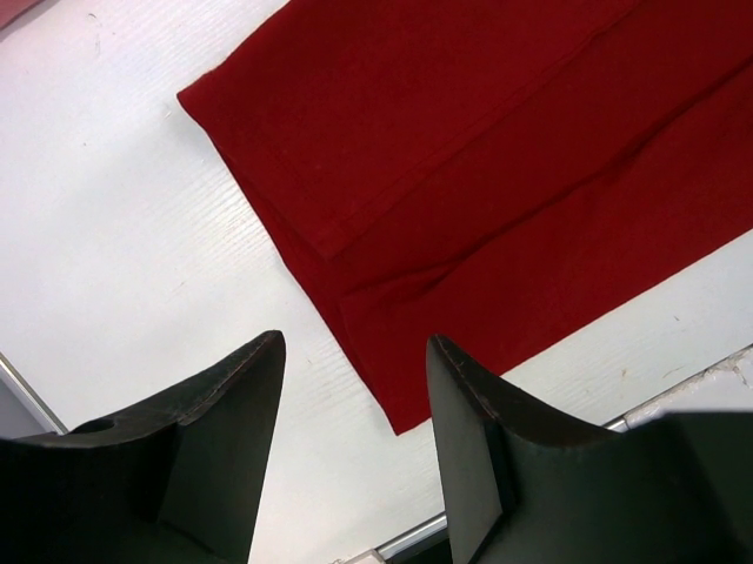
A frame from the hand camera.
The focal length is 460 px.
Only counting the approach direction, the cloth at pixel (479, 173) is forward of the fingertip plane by 14.6cm.
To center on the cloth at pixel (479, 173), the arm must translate right.
